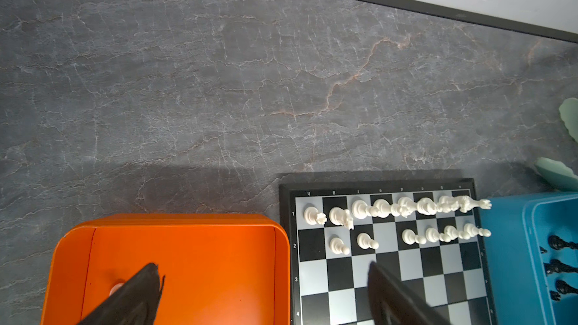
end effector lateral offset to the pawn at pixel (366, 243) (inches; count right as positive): 5
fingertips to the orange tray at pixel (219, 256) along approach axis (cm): 10
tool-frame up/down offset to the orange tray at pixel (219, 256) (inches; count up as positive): -4
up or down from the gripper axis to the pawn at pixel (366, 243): down
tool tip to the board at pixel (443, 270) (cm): 30
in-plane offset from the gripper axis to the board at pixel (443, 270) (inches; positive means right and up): 9, -6
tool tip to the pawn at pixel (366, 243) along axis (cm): 11
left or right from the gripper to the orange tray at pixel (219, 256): left
